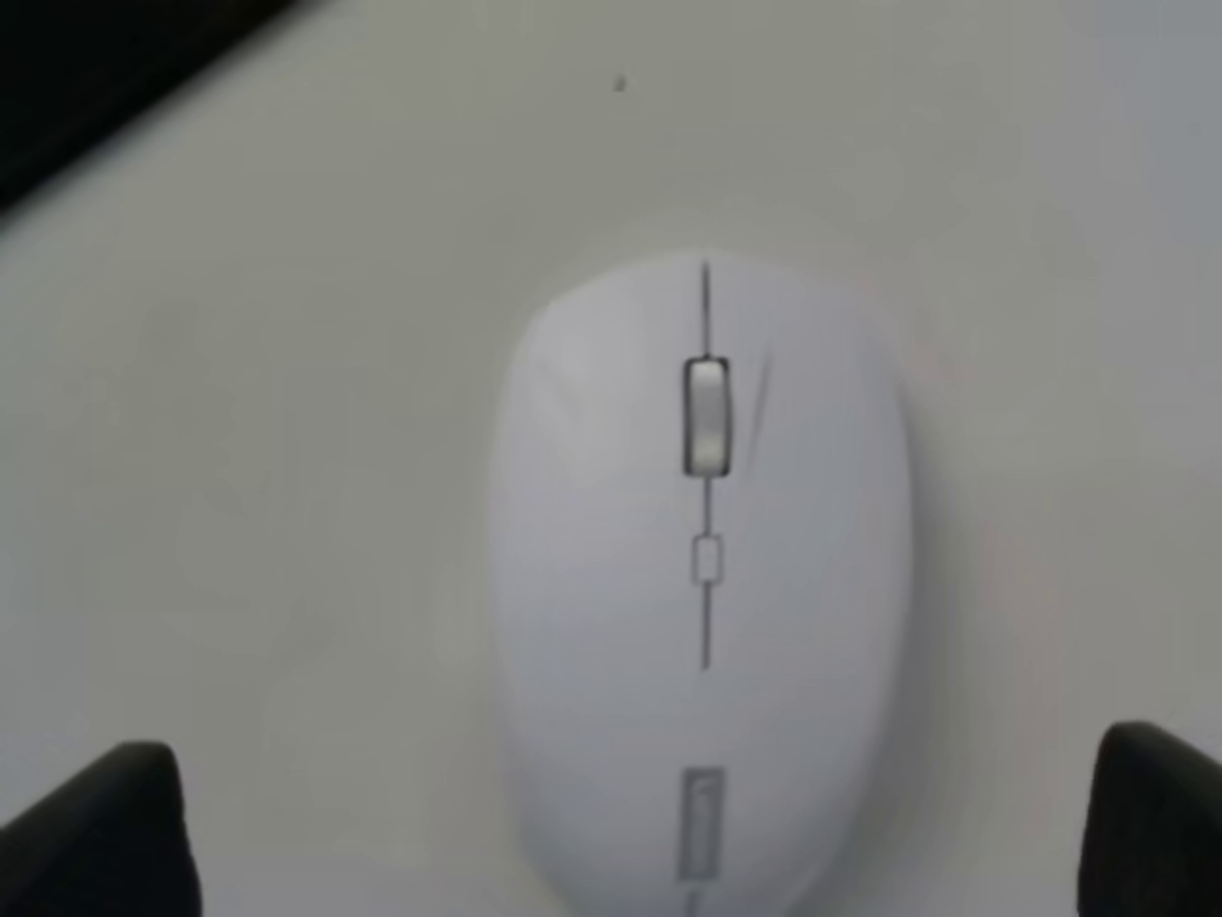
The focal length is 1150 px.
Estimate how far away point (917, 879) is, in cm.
19.2
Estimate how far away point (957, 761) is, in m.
0.189
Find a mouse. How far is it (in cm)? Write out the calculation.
Pixel: (701, 488)
Endpoints: (491, 583), (909, 583)
Size in the image = 909 − 491 = 418 px
Real size ≈ 5.7 cm
Distance = focal length × real size ÷ size in the image = 1150 × 5.7 ÷ 418 = 15.7 cm
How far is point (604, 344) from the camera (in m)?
0.157
